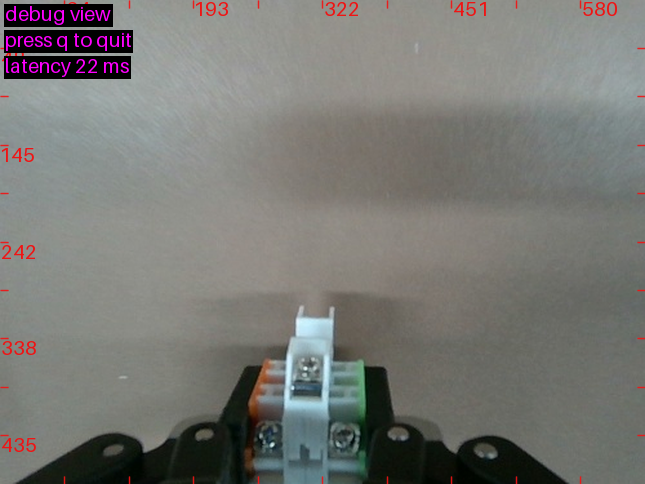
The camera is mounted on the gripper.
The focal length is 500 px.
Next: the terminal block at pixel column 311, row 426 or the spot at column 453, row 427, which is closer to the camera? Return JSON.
{"estimate": "terminal block at pixel column 311, row 426"}
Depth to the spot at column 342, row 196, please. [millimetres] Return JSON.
{"estimate_mm": 163}
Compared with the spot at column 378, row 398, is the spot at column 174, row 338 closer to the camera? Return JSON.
{"estimate": false}
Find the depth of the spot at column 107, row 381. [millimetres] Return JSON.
{"estimate_mm": 180}
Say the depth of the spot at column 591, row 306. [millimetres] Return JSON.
{"estimate_mm": 168}
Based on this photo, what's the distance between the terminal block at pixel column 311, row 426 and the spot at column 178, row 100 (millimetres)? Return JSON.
{"estimate_mm": 105}
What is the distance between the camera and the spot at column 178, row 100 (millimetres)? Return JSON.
{"estimate_mm": 158}
